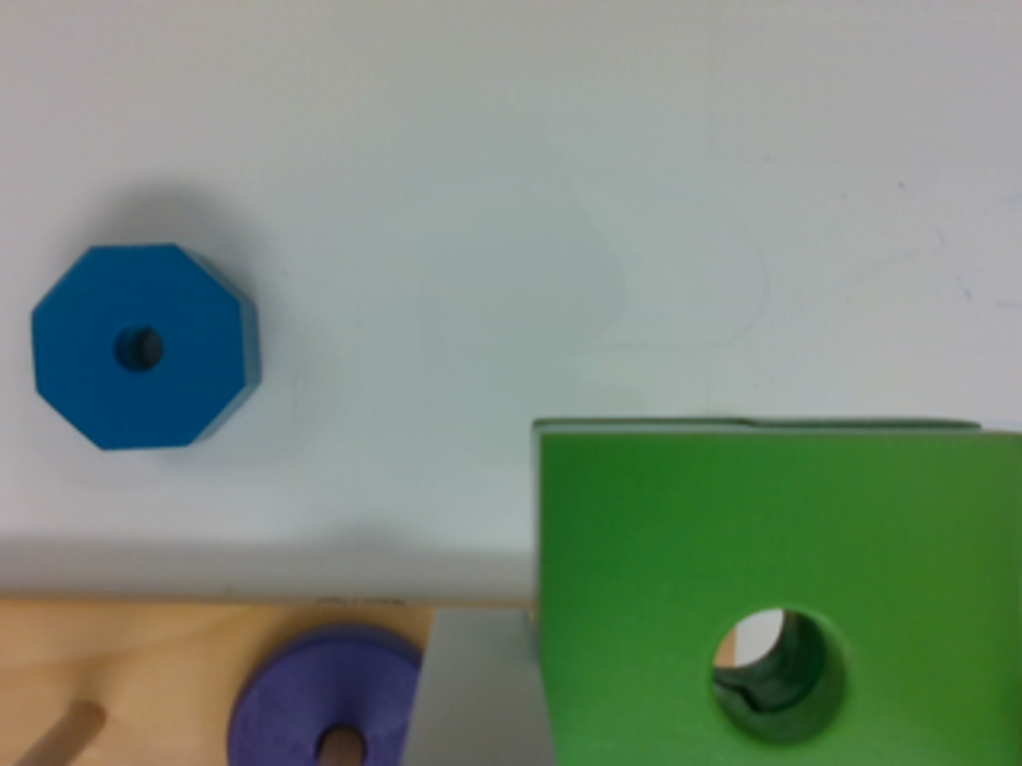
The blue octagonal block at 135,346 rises 28 millimeters from the table.
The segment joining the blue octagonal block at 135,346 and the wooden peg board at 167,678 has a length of 117 millimeters.
